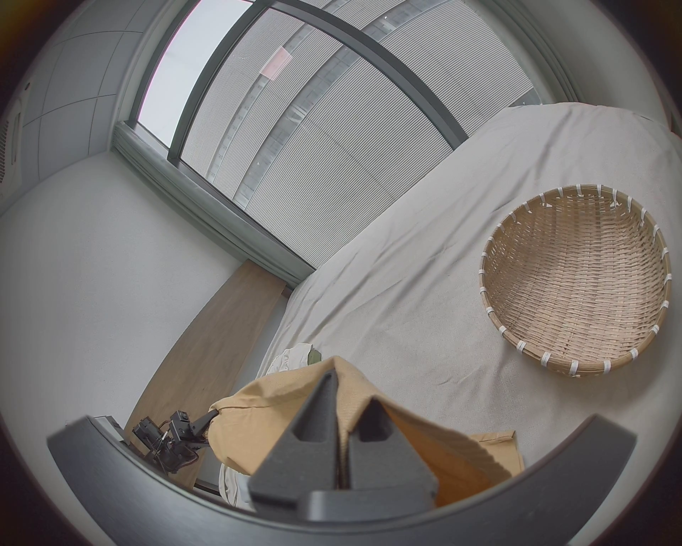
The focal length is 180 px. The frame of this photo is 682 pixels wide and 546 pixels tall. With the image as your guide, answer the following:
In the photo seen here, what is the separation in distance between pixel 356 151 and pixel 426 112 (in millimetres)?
489

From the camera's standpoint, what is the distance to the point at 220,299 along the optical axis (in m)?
1.07

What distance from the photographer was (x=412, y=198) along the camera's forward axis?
0.82m

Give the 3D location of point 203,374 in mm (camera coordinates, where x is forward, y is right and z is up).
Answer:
(752, -717, -530)

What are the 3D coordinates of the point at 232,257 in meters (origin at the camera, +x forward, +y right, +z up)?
(1.415, -0.906, 0.137)

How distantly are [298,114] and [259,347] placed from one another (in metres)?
1.49

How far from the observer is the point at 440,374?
25.6 centimetres

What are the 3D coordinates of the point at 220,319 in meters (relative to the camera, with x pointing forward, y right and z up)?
(0.996, -0.739, -0.285)

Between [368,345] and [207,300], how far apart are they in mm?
1139

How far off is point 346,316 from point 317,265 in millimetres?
918

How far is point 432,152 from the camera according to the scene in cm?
93.3

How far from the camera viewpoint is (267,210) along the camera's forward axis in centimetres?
129.3

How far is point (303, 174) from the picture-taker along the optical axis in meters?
1.12

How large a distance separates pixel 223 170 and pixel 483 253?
5.280 ft

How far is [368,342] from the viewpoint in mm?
451

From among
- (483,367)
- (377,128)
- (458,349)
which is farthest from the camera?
(377,128)

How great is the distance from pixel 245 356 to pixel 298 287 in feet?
2.15

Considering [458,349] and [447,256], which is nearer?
[458,349]

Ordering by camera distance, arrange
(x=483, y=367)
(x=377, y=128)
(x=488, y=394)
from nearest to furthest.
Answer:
(x=488, y=394) < (x=483, y=367) < (x=377, y=128)

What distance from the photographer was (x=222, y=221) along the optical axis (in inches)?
46.68

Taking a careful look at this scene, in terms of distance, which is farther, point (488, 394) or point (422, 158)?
point (422, 158)

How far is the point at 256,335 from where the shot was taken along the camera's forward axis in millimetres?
1094

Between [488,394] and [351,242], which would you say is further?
[351,242]
